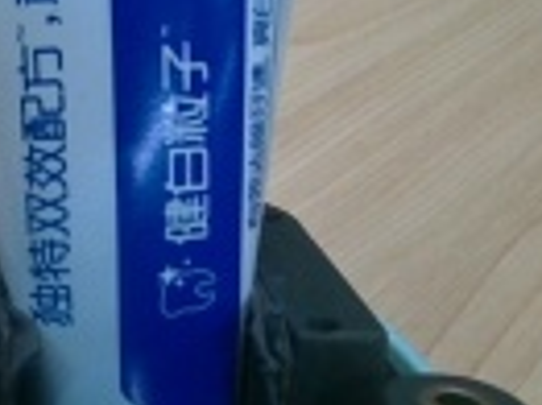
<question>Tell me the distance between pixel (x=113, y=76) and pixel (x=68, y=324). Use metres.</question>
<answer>Approximately 0.023 metres.</answer>
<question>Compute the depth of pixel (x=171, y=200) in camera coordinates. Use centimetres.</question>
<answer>Approximately 7.9 centimetres.</answer>
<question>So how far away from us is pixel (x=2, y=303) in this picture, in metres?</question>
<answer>Approximately 0.081 metres.</answer>
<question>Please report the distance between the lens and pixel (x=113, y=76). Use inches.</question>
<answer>Approximately 2.9 inches.</answer>
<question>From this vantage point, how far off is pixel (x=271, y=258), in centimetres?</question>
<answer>Approximately 9.9 centimetres.</answer>
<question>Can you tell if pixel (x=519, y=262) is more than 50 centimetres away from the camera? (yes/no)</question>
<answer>No.</answer>
